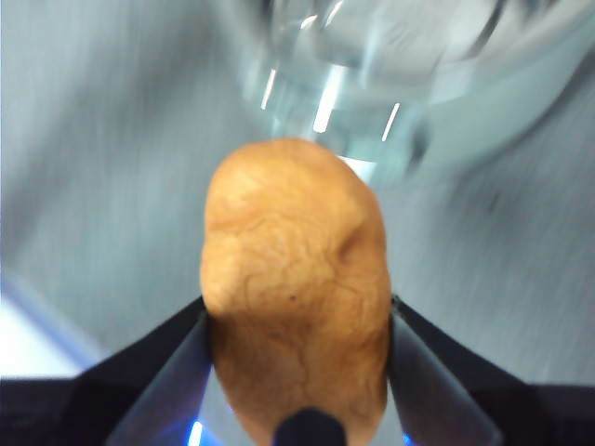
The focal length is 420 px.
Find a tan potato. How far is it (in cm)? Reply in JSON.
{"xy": [294, 274], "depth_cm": 9.6}
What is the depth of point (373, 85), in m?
0.206
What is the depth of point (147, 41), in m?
0.406
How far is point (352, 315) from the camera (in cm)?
10.0
